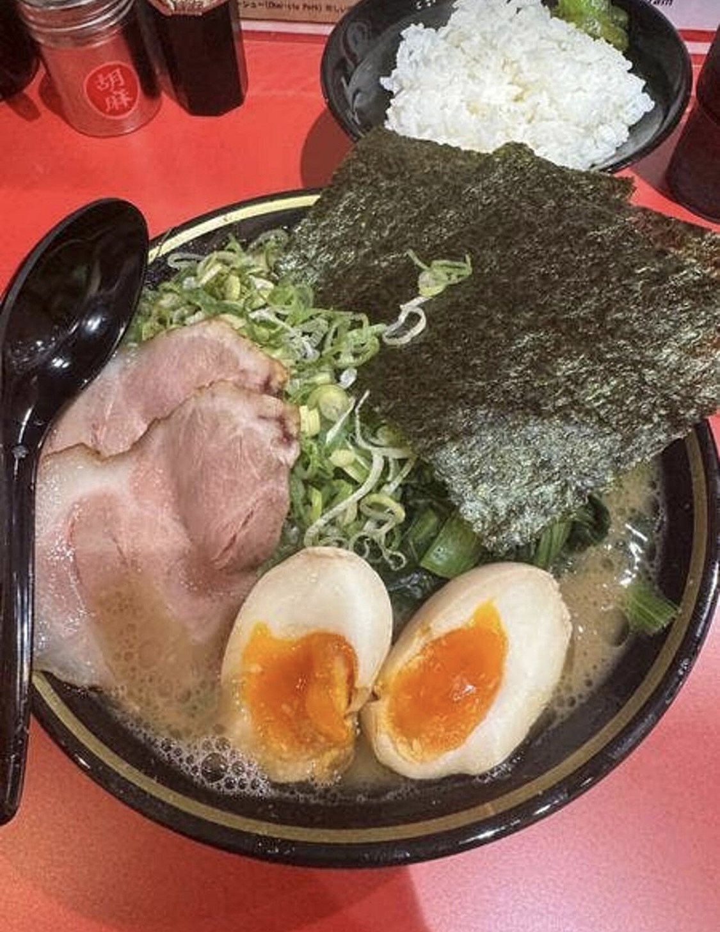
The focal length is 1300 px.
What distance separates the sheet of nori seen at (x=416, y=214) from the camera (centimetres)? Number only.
35.7
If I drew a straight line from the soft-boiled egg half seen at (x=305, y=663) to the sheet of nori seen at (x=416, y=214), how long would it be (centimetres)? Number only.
13.0
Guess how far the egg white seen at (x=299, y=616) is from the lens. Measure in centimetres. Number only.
30.4
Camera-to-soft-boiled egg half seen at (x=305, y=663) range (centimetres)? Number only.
30.3
